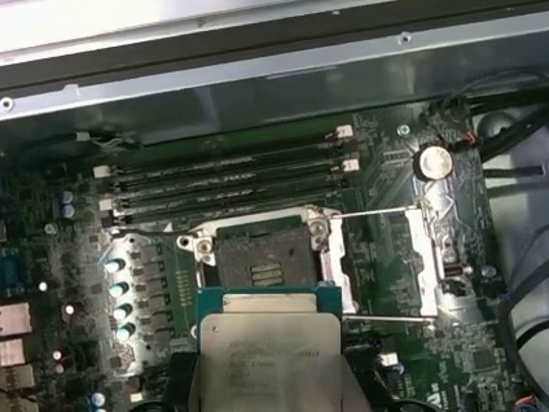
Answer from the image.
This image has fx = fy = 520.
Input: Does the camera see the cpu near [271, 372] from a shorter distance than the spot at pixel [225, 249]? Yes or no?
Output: Yes.
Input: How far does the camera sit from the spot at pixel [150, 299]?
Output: About 30.9 cm.
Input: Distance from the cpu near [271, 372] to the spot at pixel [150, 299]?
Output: About 16.8 cm.
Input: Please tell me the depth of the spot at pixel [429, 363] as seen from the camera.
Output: About 32.4 cm.
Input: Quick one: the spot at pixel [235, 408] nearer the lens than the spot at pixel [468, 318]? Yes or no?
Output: Yes.
